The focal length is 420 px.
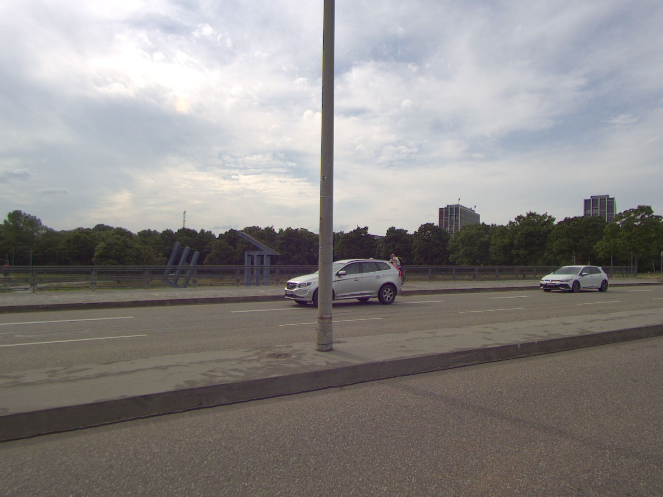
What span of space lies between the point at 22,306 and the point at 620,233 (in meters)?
73.3

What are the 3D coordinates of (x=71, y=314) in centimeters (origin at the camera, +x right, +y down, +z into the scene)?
(-680, 165, 1060)

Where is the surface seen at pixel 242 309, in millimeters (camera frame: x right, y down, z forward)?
(-2614, 1715, 12101)

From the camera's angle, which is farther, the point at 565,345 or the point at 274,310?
the point at 274,310

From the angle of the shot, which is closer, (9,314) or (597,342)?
(597,342)

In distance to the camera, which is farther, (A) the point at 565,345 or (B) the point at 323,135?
(A) the point at 565,345

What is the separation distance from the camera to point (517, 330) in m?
6.83

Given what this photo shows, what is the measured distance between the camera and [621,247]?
6444 centimetres

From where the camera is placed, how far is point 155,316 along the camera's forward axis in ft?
33.4

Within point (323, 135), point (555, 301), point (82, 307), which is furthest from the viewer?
point (555, 301)

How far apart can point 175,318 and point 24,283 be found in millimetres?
10979

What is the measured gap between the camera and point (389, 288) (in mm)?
16012

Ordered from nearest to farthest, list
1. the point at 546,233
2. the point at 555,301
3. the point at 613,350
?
the point at 613,350 < the point at 555,301 < the point at 546,233

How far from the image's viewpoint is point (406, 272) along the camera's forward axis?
1636 cm

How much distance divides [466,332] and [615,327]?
3271 mm

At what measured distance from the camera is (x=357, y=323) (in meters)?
8.88

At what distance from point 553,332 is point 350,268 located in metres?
8.92

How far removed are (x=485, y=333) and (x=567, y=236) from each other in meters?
78.7

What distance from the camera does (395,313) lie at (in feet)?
36.1

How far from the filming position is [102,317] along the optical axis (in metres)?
10.00

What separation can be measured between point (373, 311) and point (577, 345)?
217 inches

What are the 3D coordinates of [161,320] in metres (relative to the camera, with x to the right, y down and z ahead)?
(-3.83, 1.56, 9.21)

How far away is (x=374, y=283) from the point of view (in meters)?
15.6
